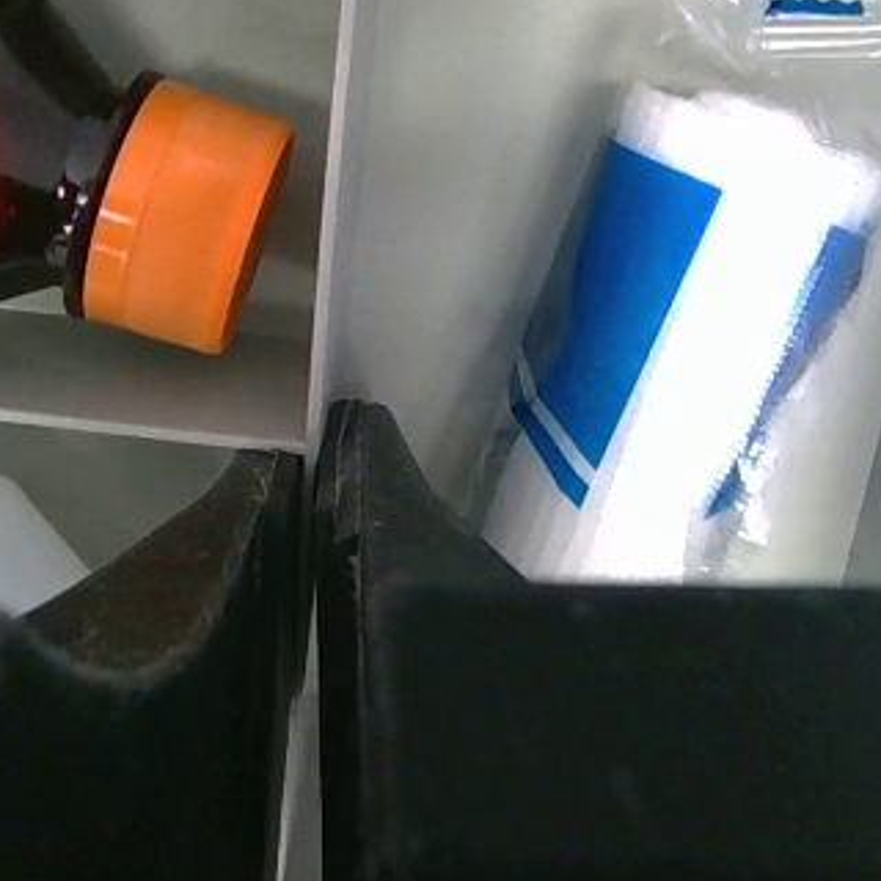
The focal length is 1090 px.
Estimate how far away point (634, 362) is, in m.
0.129
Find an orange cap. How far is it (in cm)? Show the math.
Position in the image: (194, 183)
Opposite edges: (149, 333), (219, 98)
Apparent size = sqrt((219 - 149)**2 + (333 - 98)**2) = 245 px
Real size ~ 2.9 cm
Depth = focal length * real size / apparent size = 1090 * 2.9 / 245 = 12.9 cm
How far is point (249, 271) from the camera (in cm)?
13.1
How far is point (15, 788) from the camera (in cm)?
3.0
